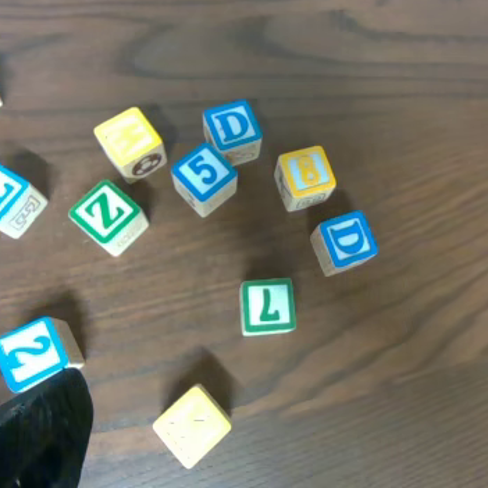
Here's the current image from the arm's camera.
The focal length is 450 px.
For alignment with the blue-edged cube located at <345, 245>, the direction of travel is right.
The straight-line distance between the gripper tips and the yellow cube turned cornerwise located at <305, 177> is 21cm.
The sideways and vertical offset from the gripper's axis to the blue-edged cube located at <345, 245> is 2cm to the right and 5cm down.
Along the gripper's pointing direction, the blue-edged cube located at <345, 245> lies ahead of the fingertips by 18cm.
